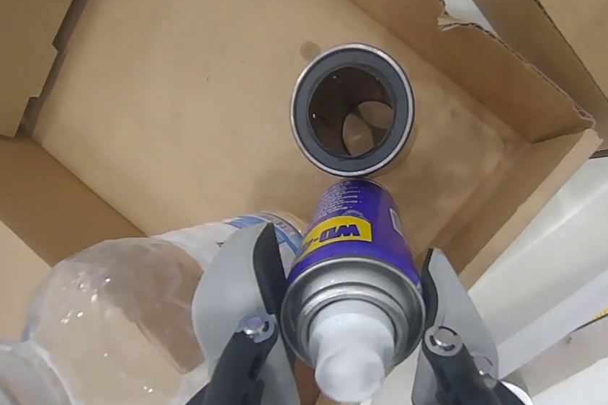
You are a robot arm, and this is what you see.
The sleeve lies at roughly 13.3cm from the camera.
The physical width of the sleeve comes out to 5.1cm.
